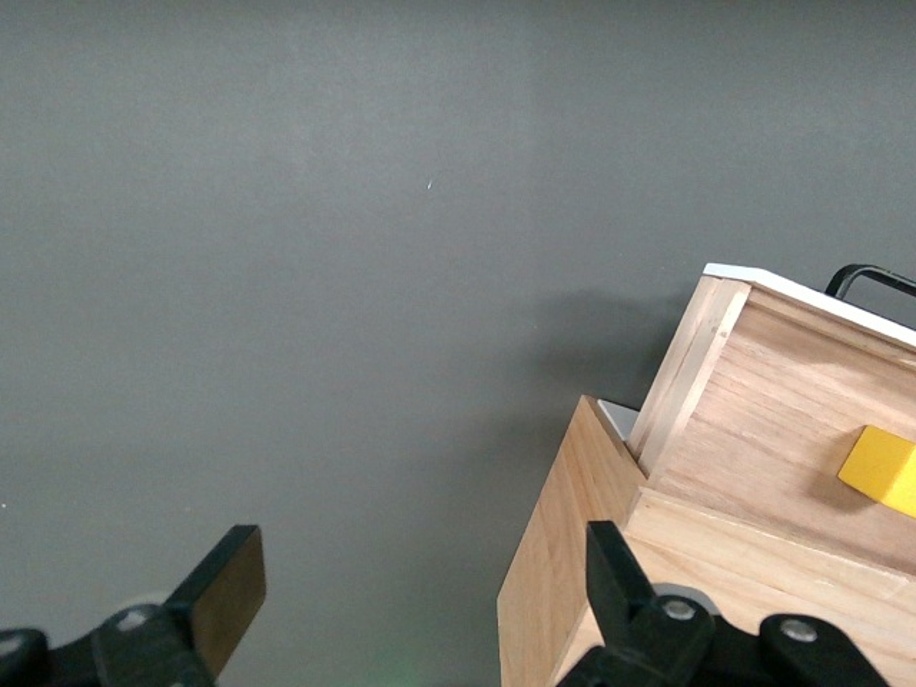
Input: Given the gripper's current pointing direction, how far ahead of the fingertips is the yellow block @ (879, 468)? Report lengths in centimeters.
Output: 22.2 cm.
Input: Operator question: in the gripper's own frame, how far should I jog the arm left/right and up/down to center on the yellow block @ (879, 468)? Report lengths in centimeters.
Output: Right: 30.5 cm, down: 4.1 cm.
